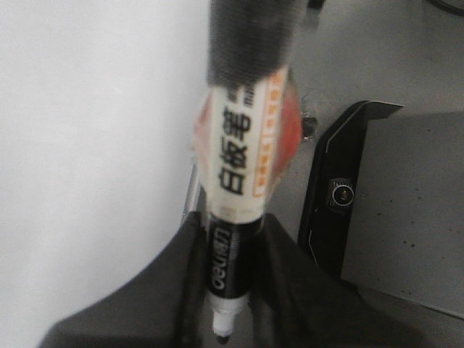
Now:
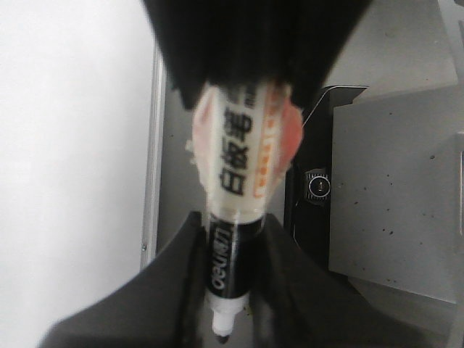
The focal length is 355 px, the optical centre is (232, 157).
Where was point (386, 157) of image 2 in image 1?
[416, 171]
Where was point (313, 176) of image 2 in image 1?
[338, 184]
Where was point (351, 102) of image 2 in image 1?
[386, 117]
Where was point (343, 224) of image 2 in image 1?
[362, 234]
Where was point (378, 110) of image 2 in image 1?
[414, 125]
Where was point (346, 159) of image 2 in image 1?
[375, 171]
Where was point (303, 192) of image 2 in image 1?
[325, 199]
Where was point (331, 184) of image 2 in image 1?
[355, 194]
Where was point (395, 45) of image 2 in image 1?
[437, 69]
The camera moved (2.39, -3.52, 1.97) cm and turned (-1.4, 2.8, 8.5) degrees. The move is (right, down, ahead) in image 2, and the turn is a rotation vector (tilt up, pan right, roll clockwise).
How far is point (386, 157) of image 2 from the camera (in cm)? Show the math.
In image 1: (416, 171)
Lens distortion: small
Corrected for the turn = (416, 171) rotated by (1.4, -2.8, -8.5) degrees = (394, 137)
Shift in y = 137 − 157 = -20 px
Pixels from centre = 137 − 157 = -20 px
Depth = (focal length × move down − pixels from centre × move ahead) ÷ shift = (355 × (-3.52) − (-20) × 1.97) ÷ (-20) = (-1249.6 − (-39.4)) ÷ (-20) = -1210.2 ÷ (-20) = 60.5 cm
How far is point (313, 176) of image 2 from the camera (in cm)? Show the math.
In image 1: (338, 184)
Lens distortion: small
Corrected for the turn = (338, 184) rotated by (1.4, -2.8, -8.5) degrees = (321, 161)
Shift in y = 161 − 176 = -15 px
Pixels from centre = 161 − 157 = 4 px
Depth = (focal length × move down − pixels from centre × move ahead) ÷ shift = (355 × (-3.52) − 4 × 1.97) ÷ (-15) = (-1249.6 − 7.88) ÷ (-15) = -1257.48 ÷ (-15) = 83.8 cm
